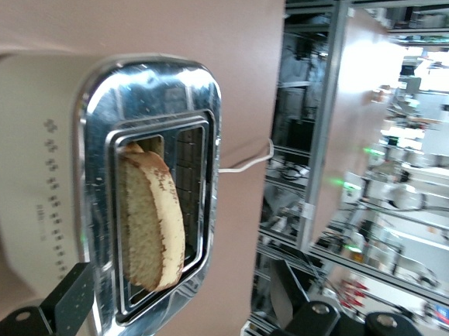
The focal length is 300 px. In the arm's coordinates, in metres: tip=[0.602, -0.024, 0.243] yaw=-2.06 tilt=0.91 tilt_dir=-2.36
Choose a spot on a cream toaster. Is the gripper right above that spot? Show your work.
Cream toaster: pixel (31, 171)
Where the gripper would land: (110, 225)
Error right in the picture: about -0.018 m
Error up in the picture: about 0.029 m
Picture right, in the arm's axes = (cos(yaw), sin(yaw)) = (cos(-2.06), sin(-2.06)) = (-0.470, -0.883)
Picture up, in the arm's axes = (-sin(yaw), cos(yaw)) = (0.883, -0.470)
Move = error right * picture right + error up * picture up = -0.018 * (-0.470, -0.883) + 0.029 * (0.883, -0.470) = (0.034, 0.002) m
Target = tip + move = (0.602, -0.024) + (0.034, 0.002) = (0.636, -0.022) m
Length of the move = sqrt(0.034^2 + 0.002^2) = 0.034 m
Lined up (within 0.02 m)? 0.034 >= 0.02, so no
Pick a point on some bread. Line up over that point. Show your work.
Bread: pixel (150, 225)
Where the gripper would land: (110, 225)
Error right in the picture: about 0.020 m
Error up in the picture: about -0.003 m
Picture right, in the arm's axes = (cos(yaw), sin(yaw)) = (cos(-2.06), sin(-2.06)) = (-0.470, -0.883)
Picture up, in the arm's axes = (-sin(yaw), cos(yaw)) = (0.883, -0.470)
Move = error right * picture right + error up * picture up = 0.020 * (-0.470, -0.883) + (-0.003) * (0.883, -0.470) = (-0.012, -0.016) m
Target = tip + move = (0.602, -0.024) + (-0.012, -0.016) = (0.590, -0.040) m
Length of the move = sqrt((-0.012)^2 + (-0.016)^2) = 0.02000 m
Lined up already (within 0.02 m)? 0.02000 >= 0.02, so no
